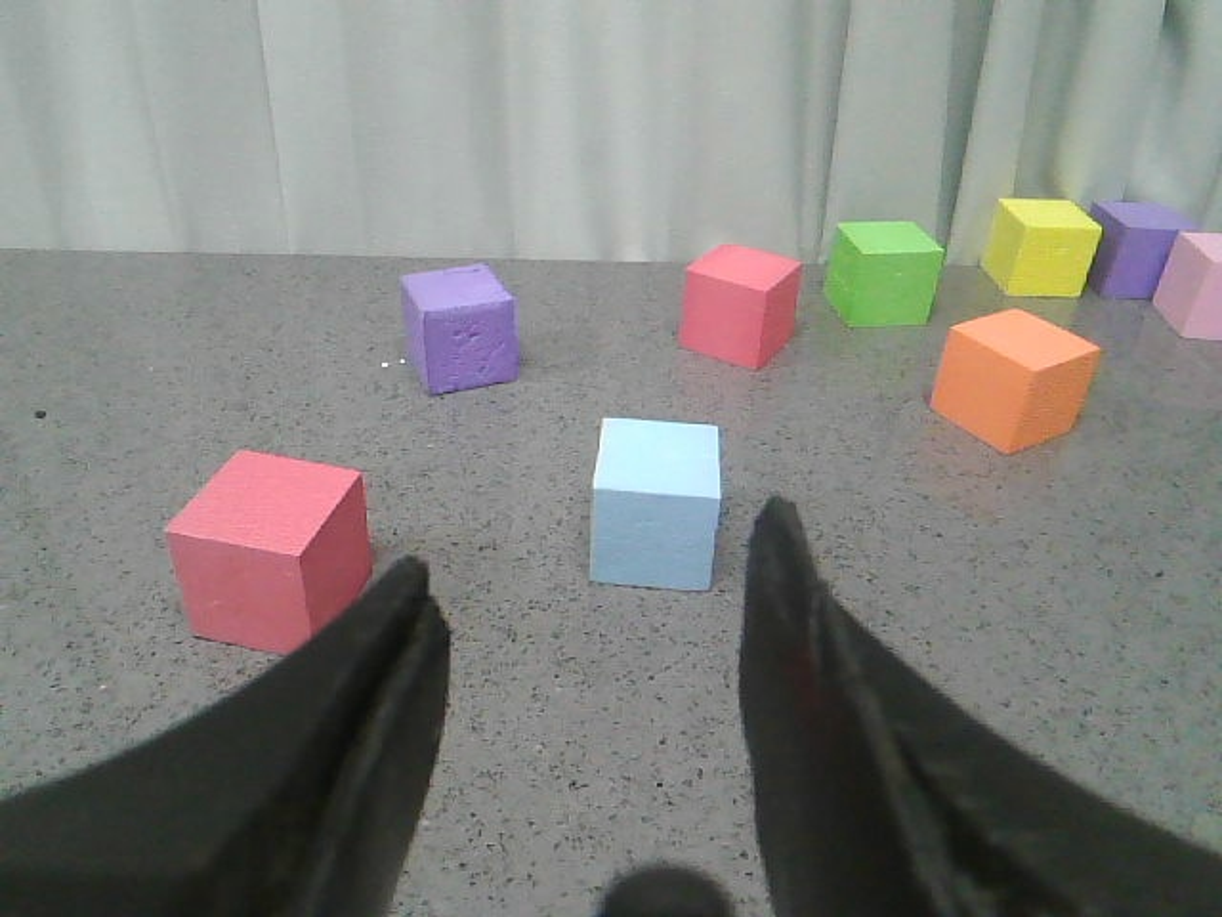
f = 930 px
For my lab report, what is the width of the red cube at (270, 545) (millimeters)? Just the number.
92
